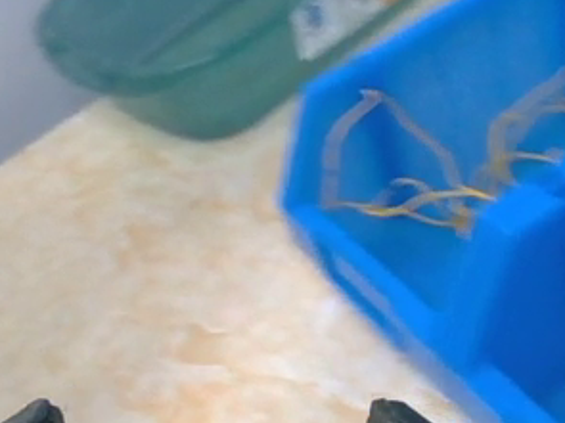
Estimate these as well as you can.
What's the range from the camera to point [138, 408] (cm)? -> roughly 46.0 cm
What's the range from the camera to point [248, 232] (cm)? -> roughly 54.7 cm
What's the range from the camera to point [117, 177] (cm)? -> roughly 64.5 cm
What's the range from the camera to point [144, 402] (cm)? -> roughly 46.2 cm
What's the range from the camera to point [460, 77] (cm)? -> roughly 47.5 cm
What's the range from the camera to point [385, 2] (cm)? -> roughly 66.4 cm
